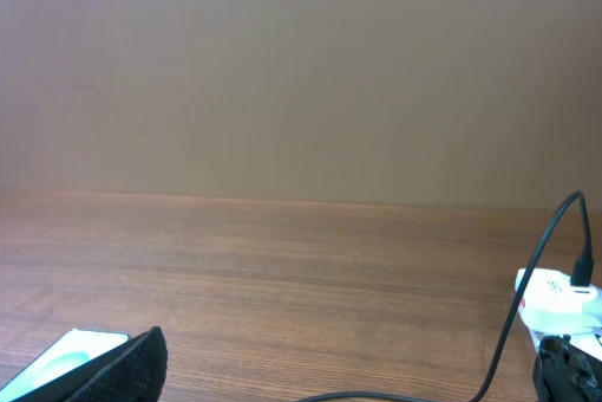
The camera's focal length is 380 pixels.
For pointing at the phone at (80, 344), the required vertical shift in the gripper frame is down.
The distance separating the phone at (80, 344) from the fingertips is 374 mm.
